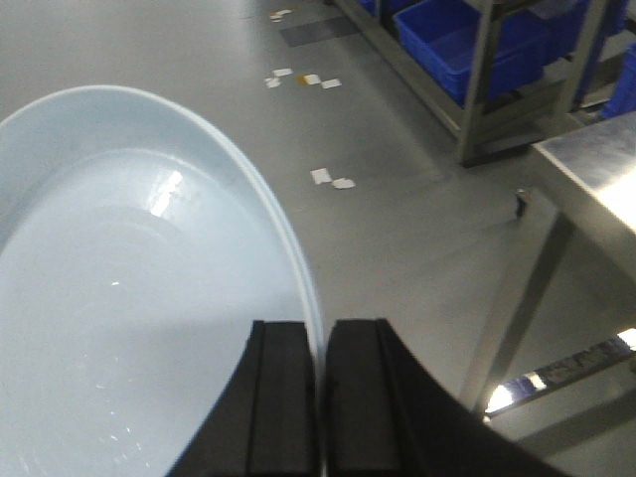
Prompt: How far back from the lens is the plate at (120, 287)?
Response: 0.5 feet

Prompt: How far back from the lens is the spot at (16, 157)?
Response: 0.5 feet

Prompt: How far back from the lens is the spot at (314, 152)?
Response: 5.5 feet

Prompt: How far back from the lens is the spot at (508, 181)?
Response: 4.9 feet

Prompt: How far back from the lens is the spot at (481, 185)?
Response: 4.9 feet

